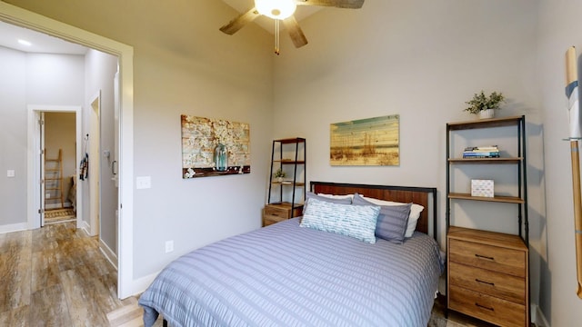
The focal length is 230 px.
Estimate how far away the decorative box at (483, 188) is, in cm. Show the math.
Edges: (470, 188), (494, 188)
True size ≈ 20.4 cm
Size in the image = 494 - 470 = 24 px
Depth = focal length × true size / size in the image = 230 × 20.4 / 24 = 195.5 cm
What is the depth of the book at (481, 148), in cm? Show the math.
Edges: (464, 148), (498, 147)
True size ≈ 30.0 cm
Size in the image = √((498 - 464)² + (148 - 147)²) = 34 px
Depth = focal length × true size / size in the image = 230 × 30.0 / 34 = 202.9 cm
